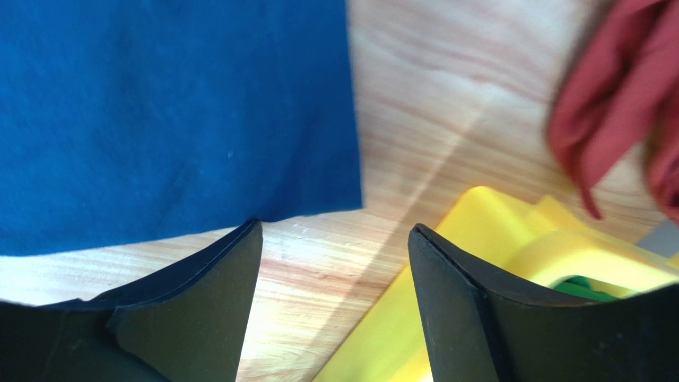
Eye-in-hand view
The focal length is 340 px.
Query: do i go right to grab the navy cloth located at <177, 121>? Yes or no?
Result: No.
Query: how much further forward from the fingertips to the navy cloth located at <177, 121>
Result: Close to 13 millimeters.
